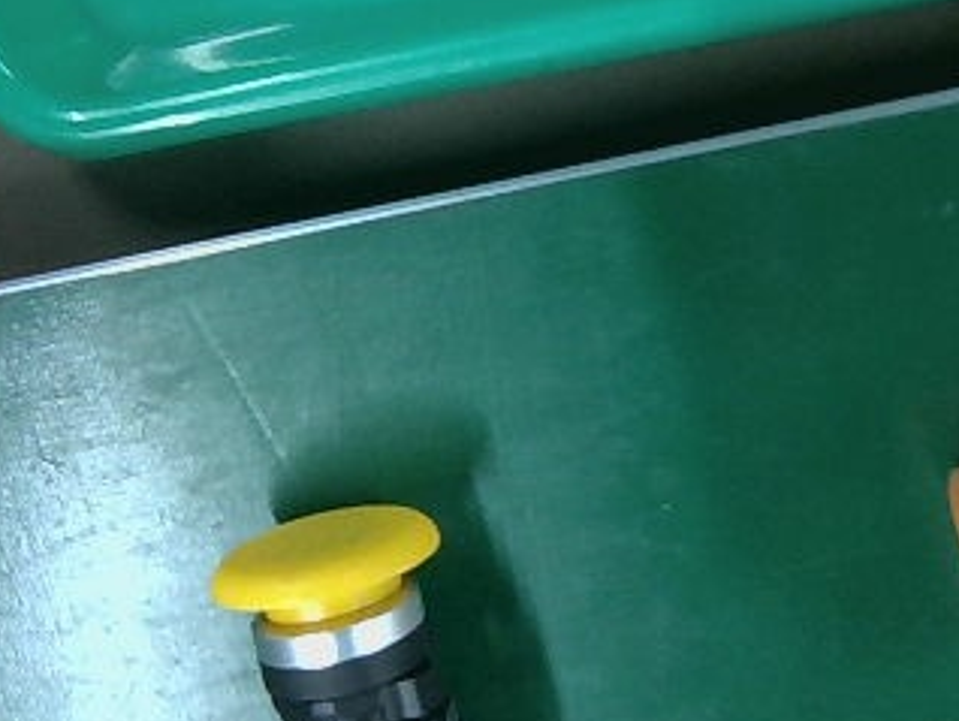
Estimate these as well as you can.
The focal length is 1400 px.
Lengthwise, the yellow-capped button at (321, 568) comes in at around 3.8 centimeters.
